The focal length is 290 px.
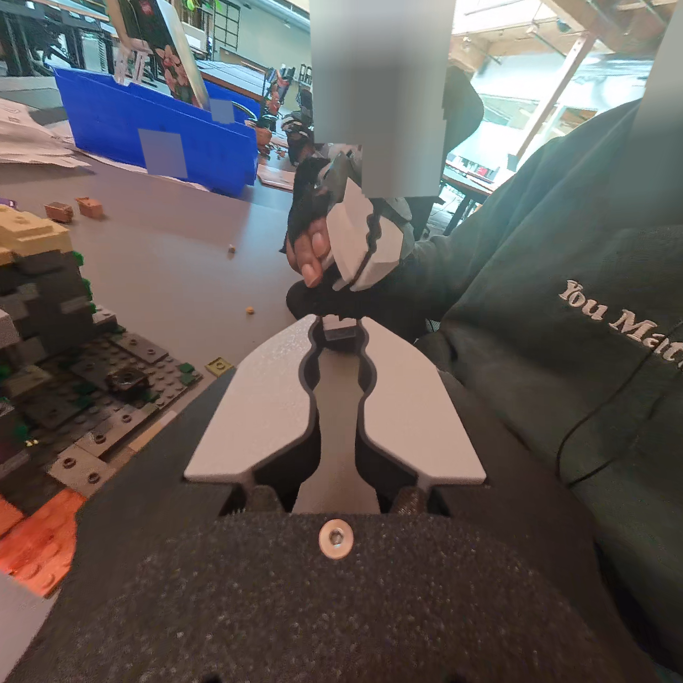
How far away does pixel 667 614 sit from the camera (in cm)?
15.3

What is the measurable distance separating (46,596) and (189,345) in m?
0.161

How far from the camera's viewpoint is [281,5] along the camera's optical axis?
4362mm

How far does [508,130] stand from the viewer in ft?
14.811

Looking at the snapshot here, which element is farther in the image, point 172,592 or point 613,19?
point 613,19

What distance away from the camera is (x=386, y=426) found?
2.94 inches

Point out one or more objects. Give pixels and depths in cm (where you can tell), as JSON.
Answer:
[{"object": "small yellow-green tile", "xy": [220, 366]}, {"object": "blue bin", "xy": [158, 140]}, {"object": "plain grey tabletop", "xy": [166, 266], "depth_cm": 31.3}, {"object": "orange plate", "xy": [37, 536], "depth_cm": 12.8}, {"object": "brick model", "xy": [55, 350], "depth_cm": 19.2}]

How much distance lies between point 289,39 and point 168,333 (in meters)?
6.454

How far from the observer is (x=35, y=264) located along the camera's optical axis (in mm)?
145

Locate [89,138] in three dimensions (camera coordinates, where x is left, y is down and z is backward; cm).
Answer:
(41.4, -33.3, -47.0)

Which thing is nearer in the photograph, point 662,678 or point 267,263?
point 662,678

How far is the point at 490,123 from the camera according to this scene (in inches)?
188.11

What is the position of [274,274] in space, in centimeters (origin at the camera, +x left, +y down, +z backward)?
(8.8, -8.8, -37.5)

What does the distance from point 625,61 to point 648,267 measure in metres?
5.852

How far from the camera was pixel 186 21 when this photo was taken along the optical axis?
435.9cm

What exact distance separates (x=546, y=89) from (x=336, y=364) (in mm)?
6342

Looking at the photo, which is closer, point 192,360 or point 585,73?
point 192,360

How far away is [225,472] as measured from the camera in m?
0.063
